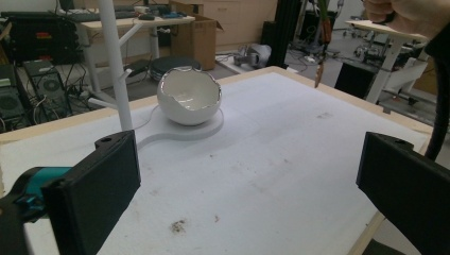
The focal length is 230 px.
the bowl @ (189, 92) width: 132mm
